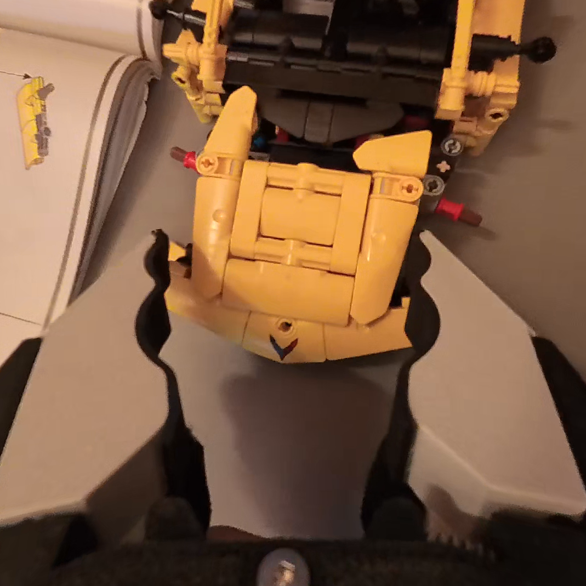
> Distance between the spot at pixel 578,210 and the spot at pixel 40,297 please
Give it in mm. A rough figure will do.
210
> Say how far the spot at pixel 574,491 is from the spot at pixel 217,402. Give it in mm. A rough figure will do.
124
> How far into the scene is the spot at pixel 40,297, counting from the camera (mm)? A rough figure will do.
173
> Estimate depth: the spot at pixel 212,89. Give it in mm. A rough figure will do.
150
